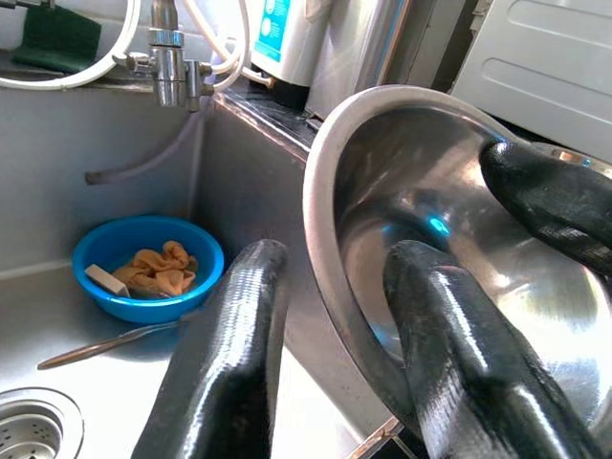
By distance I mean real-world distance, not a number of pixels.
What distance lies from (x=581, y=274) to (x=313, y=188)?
4.60 inches

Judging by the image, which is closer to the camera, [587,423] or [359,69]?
[587,423]

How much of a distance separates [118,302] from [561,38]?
66.9cm

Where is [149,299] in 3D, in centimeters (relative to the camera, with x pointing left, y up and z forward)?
(19.1, -8.7, 45.0)

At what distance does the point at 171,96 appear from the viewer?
11.31 inches

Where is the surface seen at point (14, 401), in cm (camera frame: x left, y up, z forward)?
(26.6, -15.8, 34.0)

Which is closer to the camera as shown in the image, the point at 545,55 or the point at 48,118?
the point at 48,118

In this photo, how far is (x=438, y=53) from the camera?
403mm

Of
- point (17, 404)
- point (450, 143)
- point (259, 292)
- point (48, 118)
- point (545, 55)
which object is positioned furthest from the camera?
point (545, 55)

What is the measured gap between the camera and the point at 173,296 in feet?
1.487

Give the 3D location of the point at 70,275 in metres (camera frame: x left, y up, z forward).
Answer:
(0.294, -0.060, 0.462)

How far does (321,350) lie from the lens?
41.0cm

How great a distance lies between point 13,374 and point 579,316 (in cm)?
45.4

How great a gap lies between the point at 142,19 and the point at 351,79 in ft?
0.805

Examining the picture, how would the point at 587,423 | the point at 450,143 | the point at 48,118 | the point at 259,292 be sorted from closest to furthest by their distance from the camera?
the point at 259,292, the point at 587,423, the point at 450,143, the point at 48,118

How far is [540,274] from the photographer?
15.2cm

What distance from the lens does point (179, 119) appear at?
470 millimetres

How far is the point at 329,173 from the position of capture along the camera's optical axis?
10.3 cm

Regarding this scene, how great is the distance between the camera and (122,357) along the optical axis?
0.401 metres

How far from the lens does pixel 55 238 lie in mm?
450

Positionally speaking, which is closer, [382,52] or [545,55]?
[382,52]

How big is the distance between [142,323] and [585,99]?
0.654 meters

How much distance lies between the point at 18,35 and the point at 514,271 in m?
0.476
